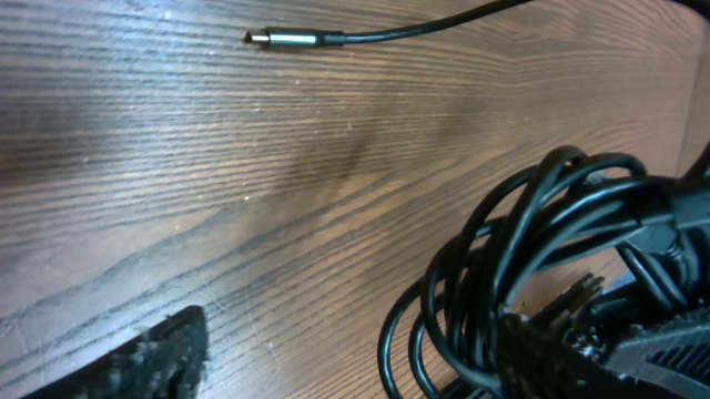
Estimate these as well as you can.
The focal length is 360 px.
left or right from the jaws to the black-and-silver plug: Left.
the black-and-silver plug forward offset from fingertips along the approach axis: 10.8 centimeters.
